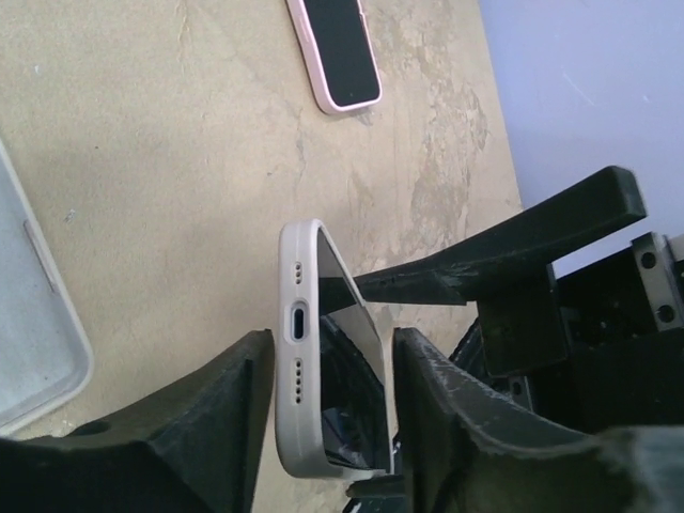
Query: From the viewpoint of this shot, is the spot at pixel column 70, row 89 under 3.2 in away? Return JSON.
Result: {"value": false}
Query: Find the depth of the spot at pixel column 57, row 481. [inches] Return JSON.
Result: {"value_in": 1.8}
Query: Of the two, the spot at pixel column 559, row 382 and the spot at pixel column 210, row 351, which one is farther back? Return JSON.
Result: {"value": "spot at pixel column 210, row 351"}
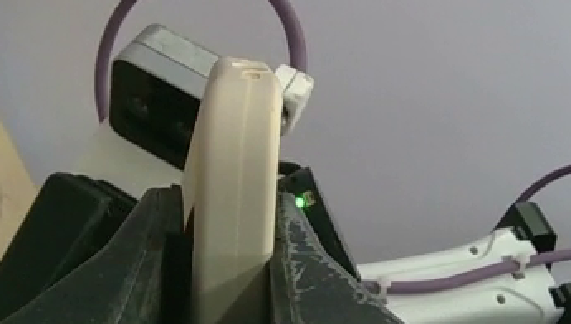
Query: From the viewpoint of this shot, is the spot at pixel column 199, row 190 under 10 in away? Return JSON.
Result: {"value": true}
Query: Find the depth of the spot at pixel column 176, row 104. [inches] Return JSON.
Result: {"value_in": 9.5}
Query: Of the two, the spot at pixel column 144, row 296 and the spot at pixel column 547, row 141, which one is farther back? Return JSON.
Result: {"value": "spot at pixel column 547, row 141"}
